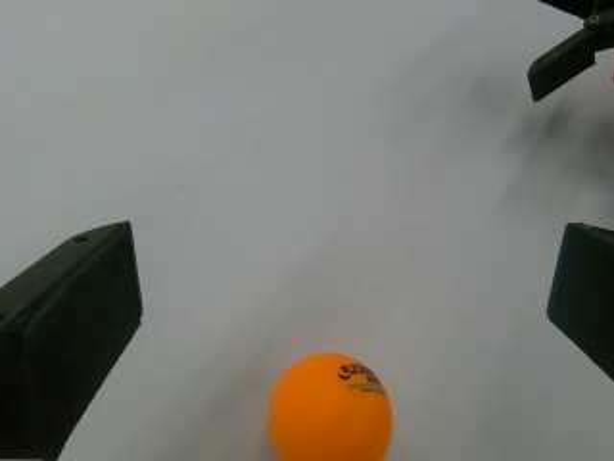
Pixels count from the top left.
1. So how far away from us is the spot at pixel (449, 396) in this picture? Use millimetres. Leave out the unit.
167
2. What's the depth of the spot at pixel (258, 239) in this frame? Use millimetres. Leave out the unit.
196
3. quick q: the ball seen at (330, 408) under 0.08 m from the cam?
no
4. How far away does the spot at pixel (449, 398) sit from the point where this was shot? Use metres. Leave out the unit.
0.166
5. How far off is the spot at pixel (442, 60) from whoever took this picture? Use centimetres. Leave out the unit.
32.0
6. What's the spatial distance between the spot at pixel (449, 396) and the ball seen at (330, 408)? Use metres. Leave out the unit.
0.070
